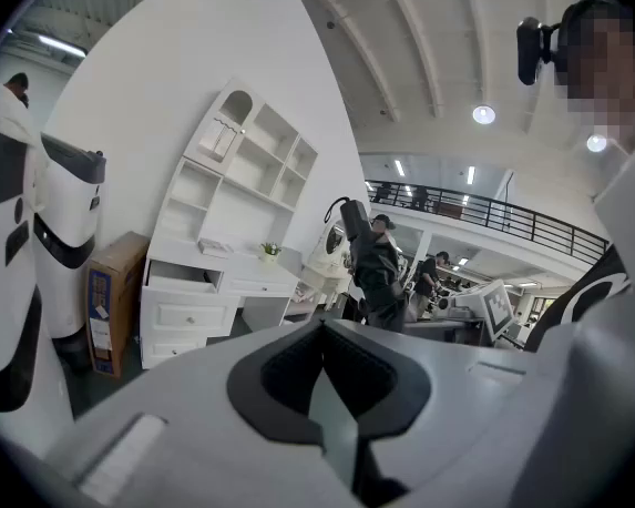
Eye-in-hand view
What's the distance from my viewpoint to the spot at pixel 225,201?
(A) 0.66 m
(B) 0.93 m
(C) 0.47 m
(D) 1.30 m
(D)

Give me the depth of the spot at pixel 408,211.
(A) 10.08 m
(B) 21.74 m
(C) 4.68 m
(C)

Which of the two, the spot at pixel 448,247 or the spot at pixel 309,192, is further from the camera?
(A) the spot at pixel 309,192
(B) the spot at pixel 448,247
(B)

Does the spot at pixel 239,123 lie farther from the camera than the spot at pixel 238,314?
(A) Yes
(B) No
(B)

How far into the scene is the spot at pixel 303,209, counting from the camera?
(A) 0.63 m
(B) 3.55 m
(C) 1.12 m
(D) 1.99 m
(D)

